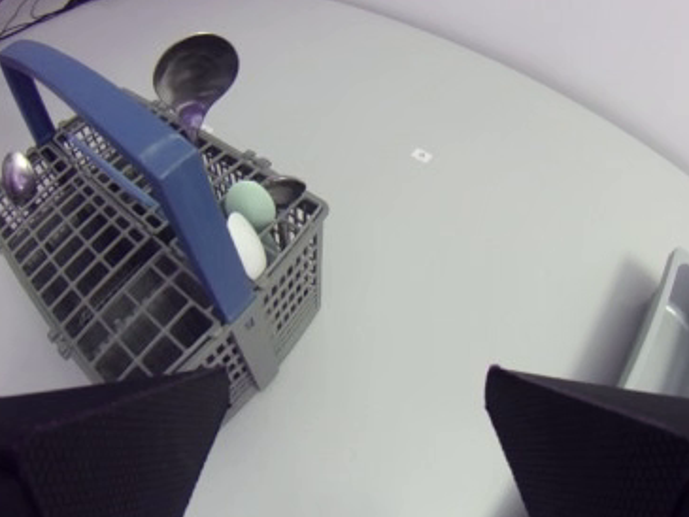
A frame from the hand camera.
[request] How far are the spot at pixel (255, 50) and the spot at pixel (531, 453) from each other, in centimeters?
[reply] roughly 58.9 cm
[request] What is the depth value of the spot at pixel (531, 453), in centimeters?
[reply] 7.8 cm or so.
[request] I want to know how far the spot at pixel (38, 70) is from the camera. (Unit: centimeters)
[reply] Roughly 14.1 cm.
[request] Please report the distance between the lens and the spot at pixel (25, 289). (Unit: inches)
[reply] Approximately 7.6 in.
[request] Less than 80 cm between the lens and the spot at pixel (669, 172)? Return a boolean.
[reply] True
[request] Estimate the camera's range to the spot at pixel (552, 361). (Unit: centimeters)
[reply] About 30.7 cm.
